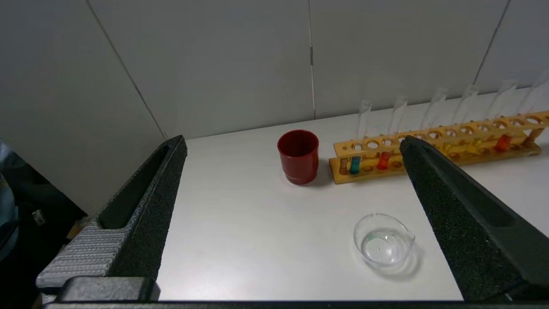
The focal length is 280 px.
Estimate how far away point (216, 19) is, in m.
0.54
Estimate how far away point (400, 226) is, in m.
0.48
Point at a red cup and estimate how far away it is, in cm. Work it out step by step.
Location: (298, 142)
Edge pixels: (298, 129), (298, 184)
Span in pixels = 184 - 129 = 55 px
True span ≈ 11.2 cm
Distance = focal length * true span / span in pixels = 280 * 11.2 / 55 = 57.0 cm
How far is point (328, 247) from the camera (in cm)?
47.9
